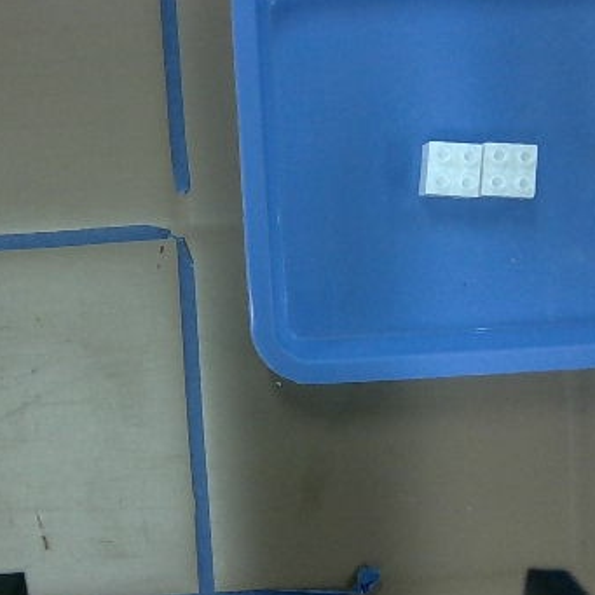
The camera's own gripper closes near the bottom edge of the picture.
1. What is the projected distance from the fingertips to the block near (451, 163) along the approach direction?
Approx. 33.9 centimetres.
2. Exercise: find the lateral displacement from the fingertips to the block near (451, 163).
Maybe 12.9 centimetres right.
